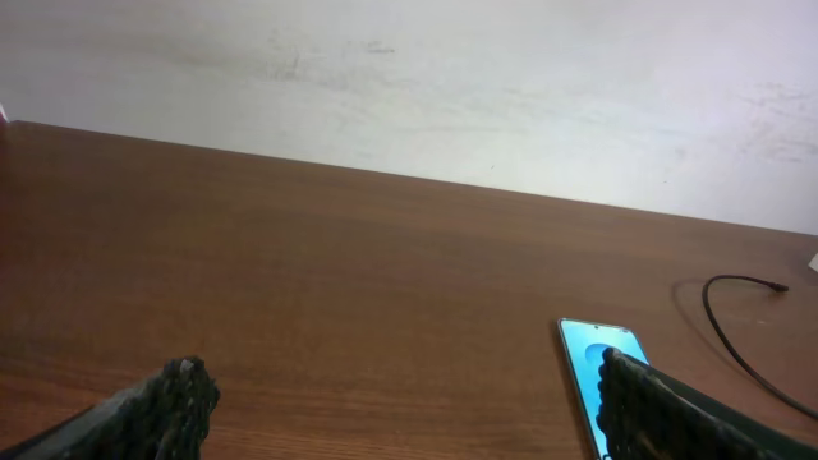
Question: Where's the phone at x=589, y=337 relative to the claw, left or right? Tell me briefly.
Answer: Looks like right.

Question: how far do the fingers have to go forward to get to the phone at x=589, y=337
Measure in centimeters. Tell me briefly.
Answer: 21.1 centimeters more.

